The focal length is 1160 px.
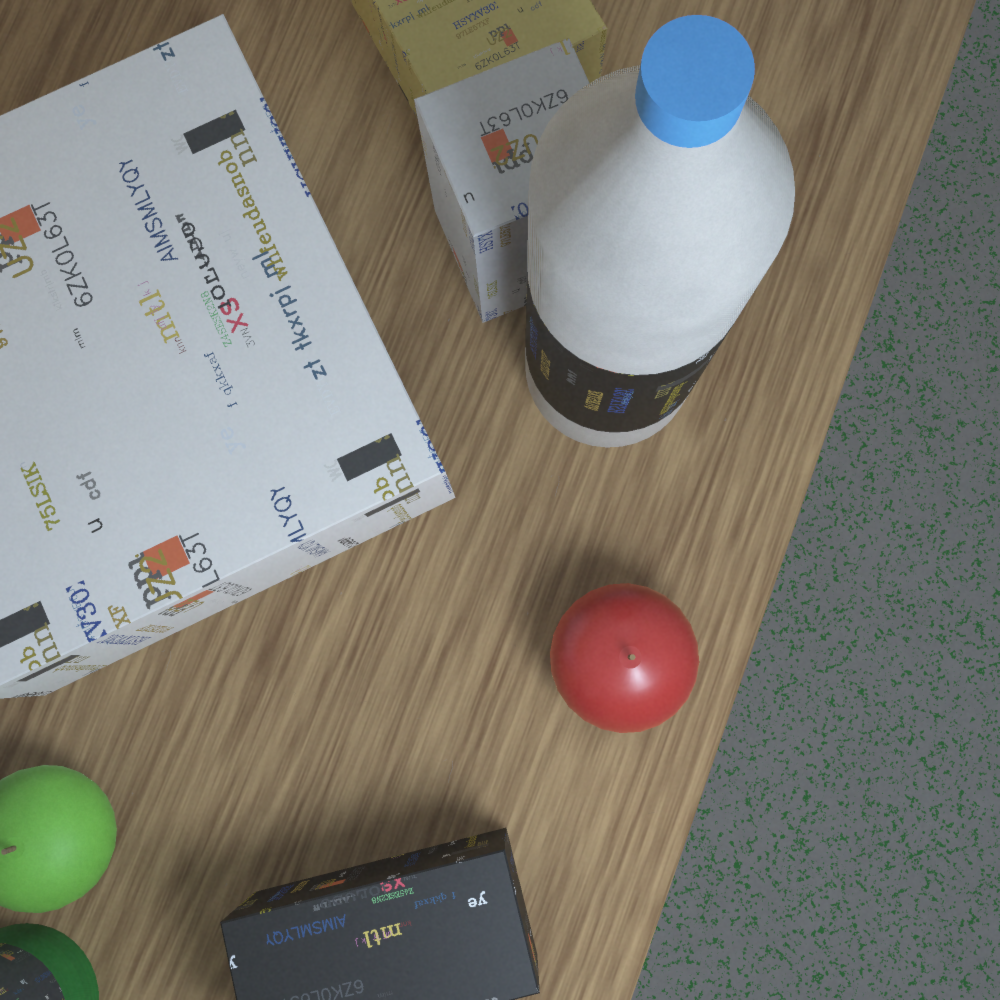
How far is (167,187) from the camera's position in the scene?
54.3 cm

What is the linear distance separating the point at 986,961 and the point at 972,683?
302mm

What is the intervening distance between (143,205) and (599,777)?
0.354 metres

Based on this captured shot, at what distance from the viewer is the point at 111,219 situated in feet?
1.775

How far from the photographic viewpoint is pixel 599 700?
1.749ft

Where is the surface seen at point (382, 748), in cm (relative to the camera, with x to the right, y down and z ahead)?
(-6.0, 12.6, 58.9)

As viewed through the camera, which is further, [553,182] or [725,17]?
[725,17]

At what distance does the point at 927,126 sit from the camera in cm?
63.0

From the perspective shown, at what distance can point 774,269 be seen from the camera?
24.44 inches

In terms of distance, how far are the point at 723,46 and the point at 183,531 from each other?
12.67 inches

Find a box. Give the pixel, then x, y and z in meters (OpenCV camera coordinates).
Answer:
(391,930), at (-0.048, 0.189, 0.509)

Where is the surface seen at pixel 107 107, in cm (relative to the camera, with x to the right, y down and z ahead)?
(-18.5, -18.5, 54.9)

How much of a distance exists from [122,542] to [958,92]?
1265 mm

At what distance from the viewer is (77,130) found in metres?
0.548

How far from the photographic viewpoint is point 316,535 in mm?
524

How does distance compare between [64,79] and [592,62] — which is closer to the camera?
[592,62]

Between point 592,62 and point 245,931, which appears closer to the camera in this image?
point 245,931

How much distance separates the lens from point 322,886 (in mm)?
540
